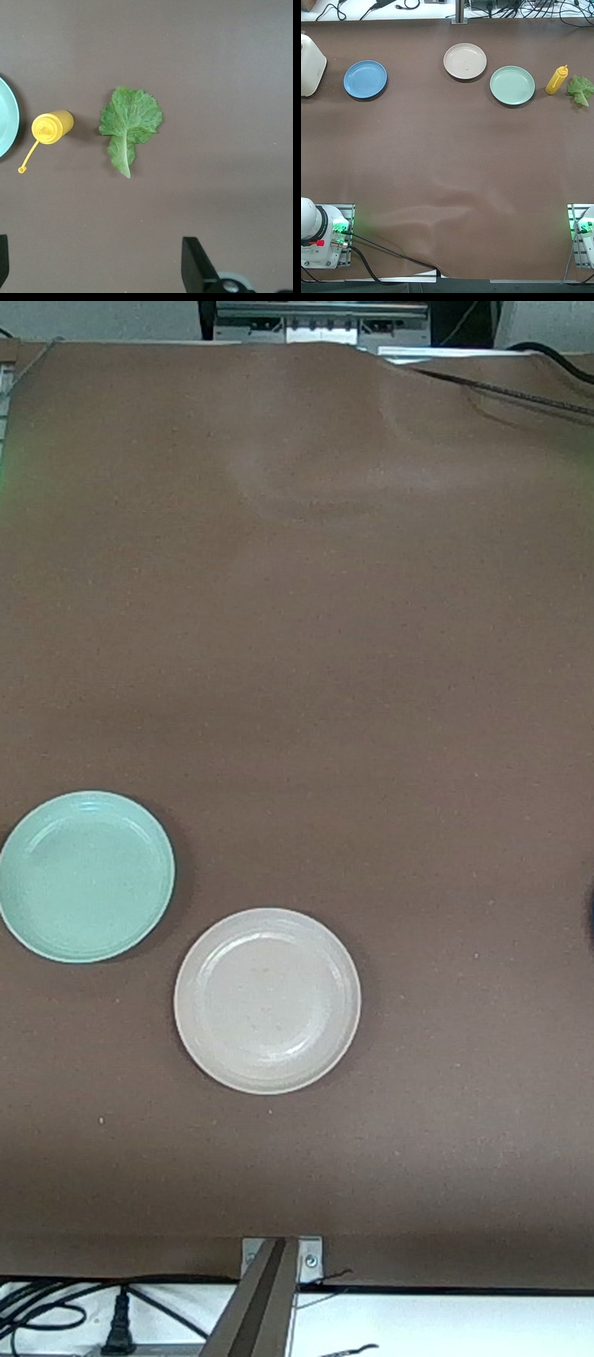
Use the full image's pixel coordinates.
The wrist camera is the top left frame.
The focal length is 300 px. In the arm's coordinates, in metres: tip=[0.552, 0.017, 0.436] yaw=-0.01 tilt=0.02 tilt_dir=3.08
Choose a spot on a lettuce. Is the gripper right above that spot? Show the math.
Lettuce: at (130, 123)
Where the gripper would land: (113, 141)
Offset right in the image ≈ 0.035 m
Offset up in the image ≈ 0.035 m
Image right, in the arm's axes = (cos(yaw), sin(yaw)) = (cos(-0.01), sin(-0.01)) = (1.000, -0.010)
Image up, in the arm's axes = (-sin(yaw), cos(yaw)) = (0.010, 1.000)
Move = offset right × image right + offset up × image up = 0.035 × (1.000, -0.010) + 0.035 × (0.010, 1.000) = (0.035, 0.035) m
New position = tip + move = (0.552, 0.017) + (0.035, 0.035) = (0.587, 0.052) m
Length of the move = √(0.035² + 0.035²) = 0.049 m
Lined up (within 0.02 m)? 0.049 ≥ 0.02, so no
